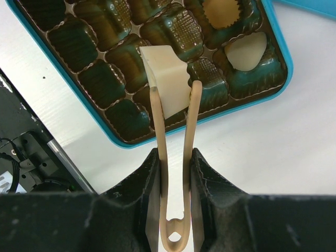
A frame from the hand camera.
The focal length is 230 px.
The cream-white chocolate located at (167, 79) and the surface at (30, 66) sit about 0.263 m from each other.
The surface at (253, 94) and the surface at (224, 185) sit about 0.171 m from each other.
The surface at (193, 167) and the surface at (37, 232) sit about 0.082 m from each other.
